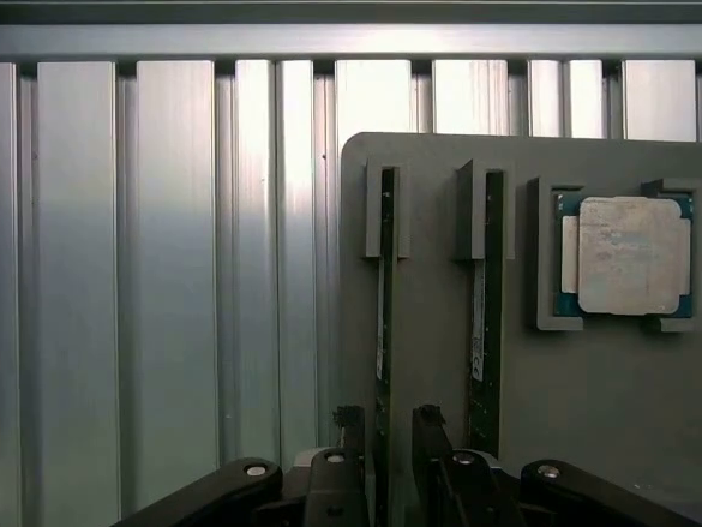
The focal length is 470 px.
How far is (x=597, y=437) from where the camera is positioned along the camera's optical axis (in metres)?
0.184

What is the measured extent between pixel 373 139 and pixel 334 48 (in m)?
0.043

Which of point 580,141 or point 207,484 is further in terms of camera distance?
point 580,141

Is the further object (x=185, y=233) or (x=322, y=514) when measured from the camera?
(x=185, y=233)

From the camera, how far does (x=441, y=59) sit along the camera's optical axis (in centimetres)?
19.4

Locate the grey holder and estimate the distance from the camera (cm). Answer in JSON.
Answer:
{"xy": [441, 267], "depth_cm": 18.4}

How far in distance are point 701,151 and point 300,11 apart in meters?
0.173

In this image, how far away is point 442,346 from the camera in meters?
0.183

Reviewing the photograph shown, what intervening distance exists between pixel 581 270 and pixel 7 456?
0.234 meters

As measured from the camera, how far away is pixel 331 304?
19.0cm

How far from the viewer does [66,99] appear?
189 millimetres

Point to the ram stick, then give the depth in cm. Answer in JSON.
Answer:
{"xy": [384, 279], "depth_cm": 16.7}

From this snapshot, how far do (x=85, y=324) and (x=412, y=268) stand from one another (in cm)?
13.2

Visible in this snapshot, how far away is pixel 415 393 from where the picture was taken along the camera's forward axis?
0.601ft

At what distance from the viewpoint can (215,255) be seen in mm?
190

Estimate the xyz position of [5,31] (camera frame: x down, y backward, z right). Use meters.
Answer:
(-0.093, -0.189, -0.139)

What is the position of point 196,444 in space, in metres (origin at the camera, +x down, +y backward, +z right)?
(0.072, -0.189, -0.062)

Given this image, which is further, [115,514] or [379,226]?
[115,514]

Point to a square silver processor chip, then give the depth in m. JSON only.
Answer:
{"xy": [627, 255], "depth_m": 0.171}

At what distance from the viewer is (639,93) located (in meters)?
0.193
